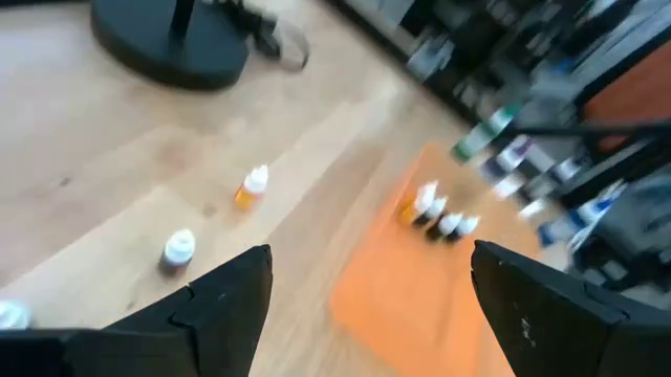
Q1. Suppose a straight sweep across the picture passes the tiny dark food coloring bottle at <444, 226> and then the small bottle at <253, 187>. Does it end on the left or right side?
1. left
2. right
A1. 1

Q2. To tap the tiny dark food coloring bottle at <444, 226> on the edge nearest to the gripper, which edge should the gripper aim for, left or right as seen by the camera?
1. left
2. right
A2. 1

